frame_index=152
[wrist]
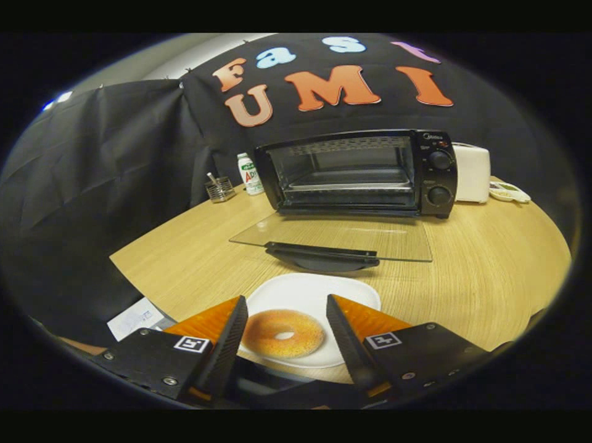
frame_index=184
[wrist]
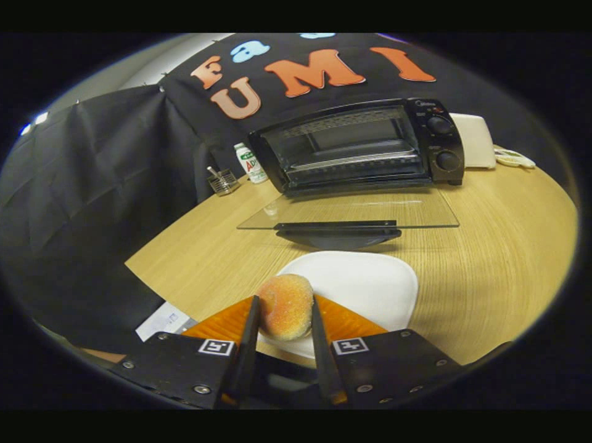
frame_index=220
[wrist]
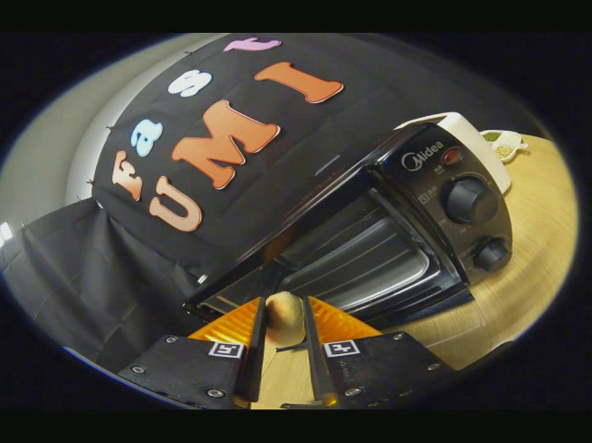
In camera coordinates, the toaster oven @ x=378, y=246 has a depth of 25.8 cm.
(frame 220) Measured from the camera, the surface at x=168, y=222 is 91.5 cm away.
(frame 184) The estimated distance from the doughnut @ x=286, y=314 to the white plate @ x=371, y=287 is 10.0 cm.
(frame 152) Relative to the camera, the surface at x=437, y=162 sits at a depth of 23.0 cm.
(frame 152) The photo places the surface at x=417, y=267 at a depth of 22.0 cm.
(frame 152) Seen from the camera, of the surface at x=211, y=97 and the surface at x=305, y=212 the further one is the surface at x=211, y=97.
